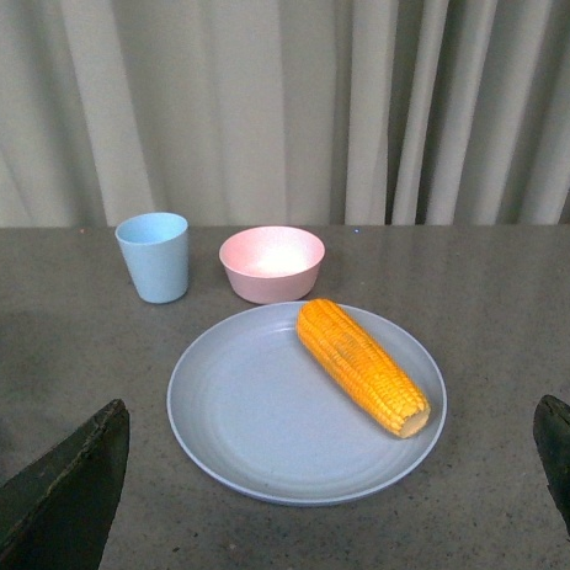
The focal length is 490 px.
In a left-right flipped copy of this picture, which side would the corn be on relative to the light blue cup, right or left?
Answer:
left
If this photo were flipped vertically, which side of the light blue cup would the corn appear on, right or left?
Answer:
right
